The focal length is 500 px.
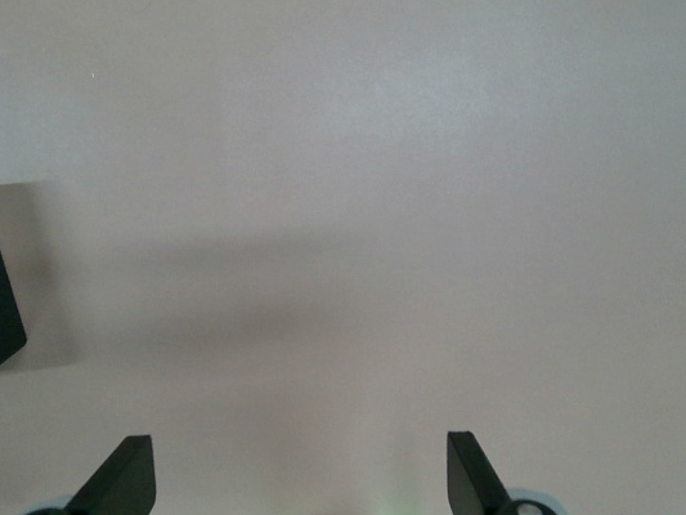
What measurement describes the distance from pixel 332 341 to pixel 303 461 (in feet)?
0.62

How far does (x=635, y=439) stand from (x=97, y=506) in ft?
2.58

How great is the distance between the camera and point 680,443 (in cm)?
70.9

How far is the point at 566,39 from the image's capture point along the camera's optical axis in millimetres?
602

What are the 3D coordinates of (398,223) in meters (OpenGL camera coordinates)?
(0.071, 0.044, -0.646)

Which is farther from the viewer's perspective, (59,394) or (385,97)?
(59,394)

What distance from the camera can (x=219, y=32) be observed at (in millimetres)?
598

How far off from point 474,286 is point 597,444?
0.987ft

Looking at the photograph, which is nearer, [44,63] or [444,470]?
[44,63]

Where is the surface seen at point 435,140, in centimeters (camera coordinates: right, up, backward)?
(11.6, 14.6, -62.6)

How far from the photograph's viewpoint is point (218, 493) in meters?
0.72

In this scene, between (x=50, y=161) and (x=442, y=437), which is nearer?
(x=50, y=161)

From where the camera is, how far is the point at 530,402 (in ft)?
2.29

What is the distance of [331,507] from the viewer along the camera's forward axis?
2.391 feet

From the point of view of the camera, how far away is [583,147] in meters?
0.63

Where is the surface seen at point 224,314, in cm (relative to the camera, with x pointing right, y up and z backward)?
(-16.0, -7.7, -67.0)

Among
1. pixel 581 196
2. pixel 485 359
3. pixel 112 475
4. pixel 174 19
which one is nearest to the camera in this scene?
pixel 112 475

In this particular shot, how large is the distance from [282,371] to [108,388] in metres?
0.25

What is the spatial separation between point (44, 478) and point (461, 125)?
77.1cm

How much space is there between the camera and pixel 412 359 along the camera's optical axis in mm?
683

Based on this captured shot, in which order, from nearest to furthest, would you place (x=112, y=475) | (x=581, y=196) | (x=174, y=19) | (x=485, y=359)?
(x=112, y=475)
(x=174, y=19)
(x=581, y=196)
(x=485, y=359)

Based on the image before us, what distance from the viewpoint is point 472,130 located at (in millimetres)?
624

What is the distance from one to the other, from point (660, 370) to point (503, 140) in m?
0.39
